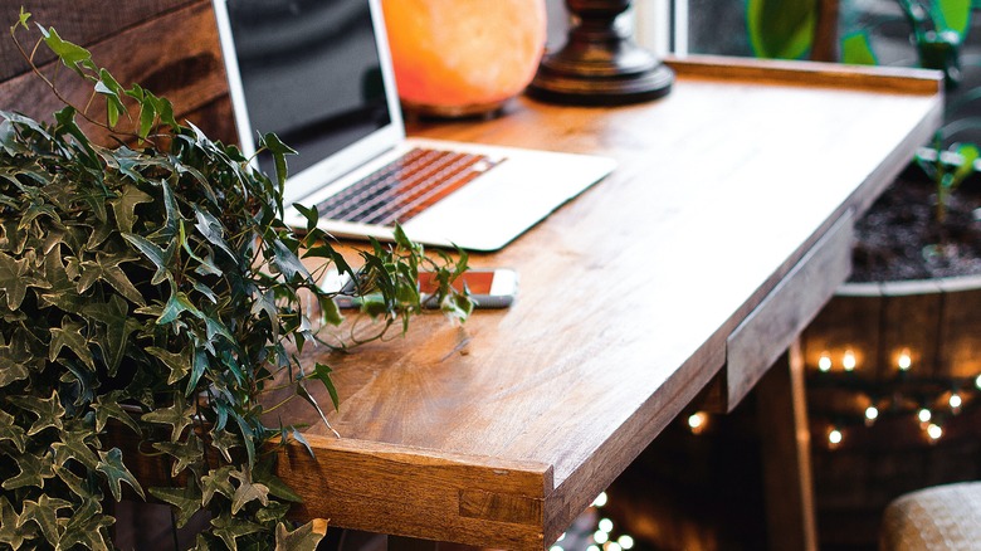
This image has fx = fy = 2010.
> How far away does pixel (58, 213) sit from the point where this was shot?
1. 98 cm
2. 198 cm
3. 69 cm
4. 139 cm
4.
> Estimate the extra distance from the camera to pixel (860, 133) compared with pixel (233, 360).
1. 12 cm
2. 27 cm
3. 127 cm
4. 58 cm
4.
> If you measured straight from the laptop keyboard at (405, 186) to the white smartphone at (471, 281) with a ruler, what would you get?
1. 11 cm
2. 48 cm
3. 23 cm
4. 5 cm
3.
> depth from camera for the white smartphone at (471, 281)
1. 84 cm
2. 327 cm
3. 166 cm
3.
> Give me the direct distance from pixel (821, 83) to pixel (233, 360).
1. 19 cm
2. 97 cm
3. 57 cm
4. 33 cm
2.
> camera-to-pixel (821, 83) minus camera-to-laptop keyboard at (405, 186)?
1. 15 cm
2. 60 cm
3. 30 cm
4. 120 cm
3.
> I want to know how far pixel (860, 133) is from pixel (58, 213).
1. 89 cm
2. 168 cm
1.
